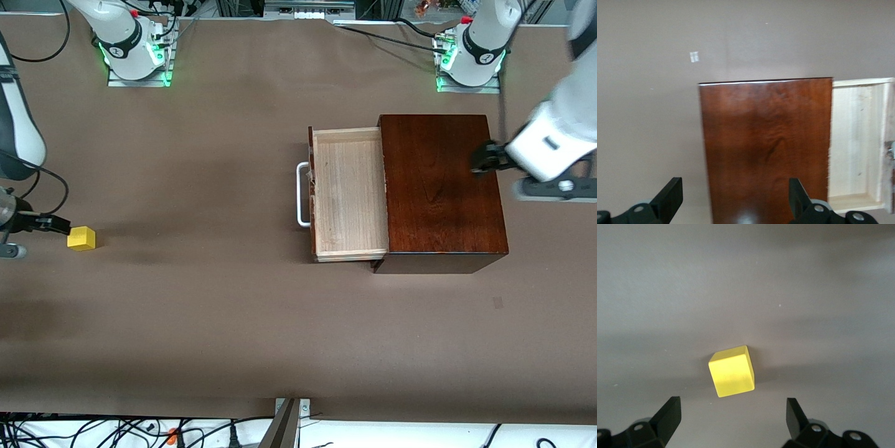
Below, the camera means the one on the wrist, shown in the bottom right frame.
Input: In gripper terms, how much left/right and up/down until the tool tip points at the cube at x=731, y=371 (centimeters)? Round it. Format: JSON Use signs: + is right and up.
Output: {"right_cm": -1, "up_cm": 1}
Input: How far ahead of the fingertips is the cube at x=731, y=371, measured along the gripper's pointing direction (centimeters)? Round it. Format: JSON
Output: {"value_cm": 6}
